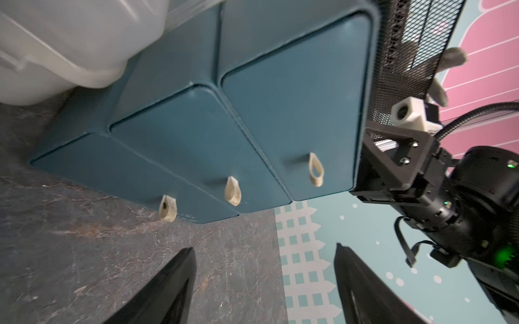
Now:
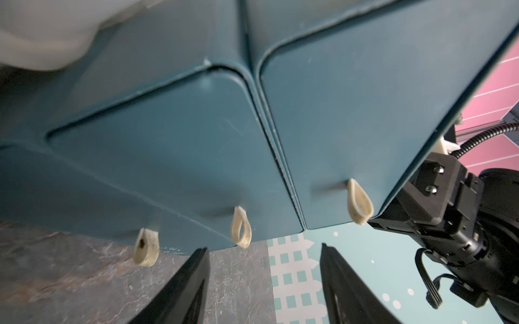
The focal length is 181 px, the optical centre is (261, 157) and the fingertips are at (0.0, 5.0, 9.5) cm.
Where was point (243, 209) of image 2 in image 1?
[234, 179]
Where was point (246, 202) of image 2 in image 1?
[235, 173]
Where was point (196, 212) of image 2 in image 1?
[200, 181]
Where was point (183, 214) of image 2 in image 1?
[192, 182]
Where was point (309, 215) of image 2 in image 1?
[291, 186]
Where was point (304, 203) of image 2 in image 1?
[282, 174]
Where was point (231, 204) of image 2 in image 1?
[225, 175]
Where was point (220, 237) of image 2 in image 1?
[222, 204]
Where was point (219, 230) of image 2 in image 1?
[219, 197]
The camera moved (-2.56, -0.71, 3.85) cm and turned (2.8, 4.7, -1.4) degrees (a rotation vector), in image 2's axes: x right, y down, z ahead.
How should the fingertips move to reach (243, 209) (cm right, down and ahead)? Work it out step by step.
Match in image 1: (234, 179)
Lens distortion: small
Without the rotation = (234, 179) rotated by (-2.8, -4.7, 1.4) degrees = (218, 188)
Disparity in x = 218 - 243 = -25 px
Pixels from centre = 218 - 261 = -43 px
Depth = (focal length * move right - pixels from centre * move ahead) / disparity = (181 * (-2.56) - (-43) * 3.85) / (-25) = (-463.36 - (-165.55)) / (-25) = -297.81 / (-25) = 11.9 cm
Right of the camera ≈ -1.2 cm
Down from the camera ≈ 3.2 cm
From the fingertips = (right, down, depth) - fingertips = (-1.2, 3.2, 11.9) - (0.0, 5.0, 9.5) = (-1.2, -1.8, 2.4) cm
If I closed now, would that point be between the fingertips? no
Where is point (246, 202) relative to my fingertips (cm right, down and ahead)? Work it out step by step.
Match in image 1: (235, 173)
Lens distortion: small
Without the rotation = (235, 173) rotated by (-2.8, -4.7, 1.4) degrees = (219, 181)
Disparity in x = 219 - 246 = -27 px
Pixels from centre = 219 - 261 = -42 px
Depth = (focal length * move right - pixels from centre * move ahead) / disparity = (181 * (-2.56) - (-42) * 3.85) / (-27) = (-463.36 - (-161.7)) / (-27) = -301.66 / (-27) = 11.2 cm
Right of the camera ≈ -1.0 cm
Down from the camera ≈ 2.6 cm
From the fingertips = (right, down, depth) - fingertips = (-1.0, 2.6, 11.2) - (0.0, 5.0, 9.5) = (-1.0, -2.4, 1.7) cm
If I closed now, would that point be between the fingertips? no
